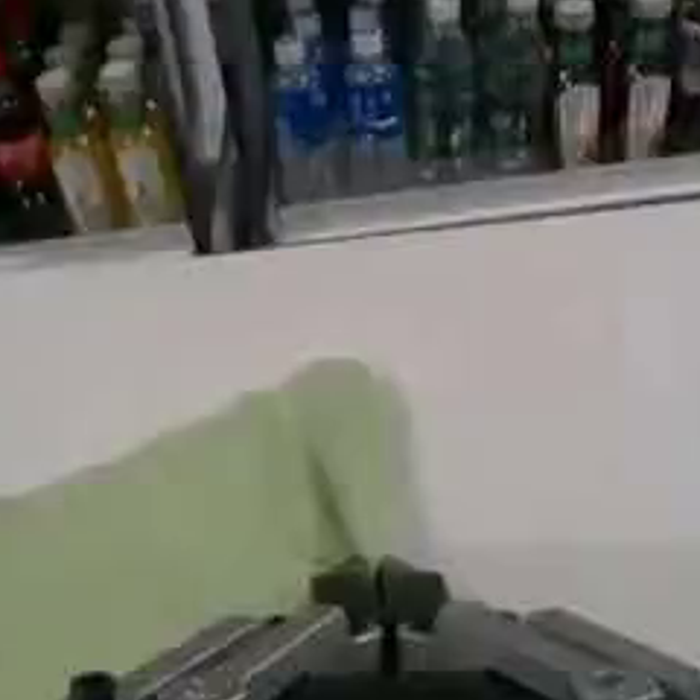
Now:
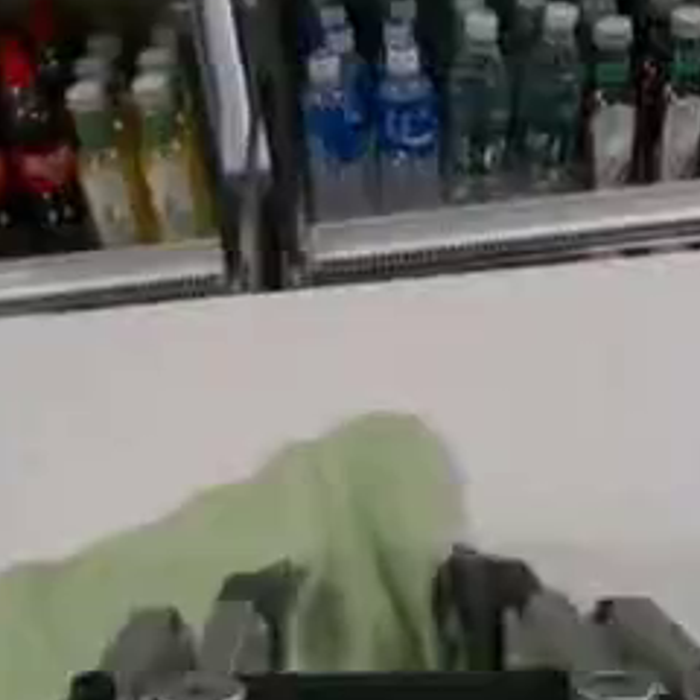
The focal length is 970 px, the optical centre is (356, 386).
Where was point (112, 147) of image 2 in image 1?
[82, 134]
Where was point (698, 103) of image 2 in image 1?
[662, 82]
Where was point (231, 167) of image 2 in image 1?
[201, 154]
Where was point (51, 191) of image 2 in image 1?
[23, 178]
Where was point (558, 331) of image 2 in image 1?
[444, 292]
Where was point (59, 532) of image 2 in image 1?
out of view
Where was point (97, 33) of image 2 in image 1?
[68, 22]
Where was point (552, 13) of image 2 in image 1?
out of view
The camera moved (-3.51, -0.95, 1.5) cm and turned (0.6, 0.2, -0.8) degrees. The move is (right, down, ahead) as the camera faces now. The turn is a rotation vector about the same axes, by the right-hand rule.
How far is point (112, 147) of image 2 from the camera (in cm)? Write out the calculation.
In image 1: (82, 134)
Lens distortion: small
Corrected for the turn = (82, 134) rotated by (-0.6, -0.2, 0.8) degrees = (83, 141)
Disparity in x = 83 - 112 = -29 px
Pixels from centre = 83 - 356 = -273 px
Depth = (focal length · move right - pixels from centre · move ahead) / disparity = (970 · (-3.51) - (-273) · 1.5) / (-29) = (-3404.7 - (-409.5)) / (-29) = -2995.2 / (-29) = 103.3 cm
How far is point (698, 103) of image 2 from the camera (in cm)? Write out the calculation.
In image 1: (662, 82)
Lens distortion: small
Corrected for the turn = (662, 82) rotated by (-0.6, -0.2, 0.8) degrees = (661, 98)
Disparity in x = 661 - 698 = -37 px
Pixels from centre = 661 - 356 = 305 px
Depth = (focal length · move right - pixels from centre · move ahead) / disparity = (970 · (-3.51) - 305 · 1.5) / (-37) = (-3404.7 - 457.5) / (-37) = -3862.2 / (-37) = 104.4 cm
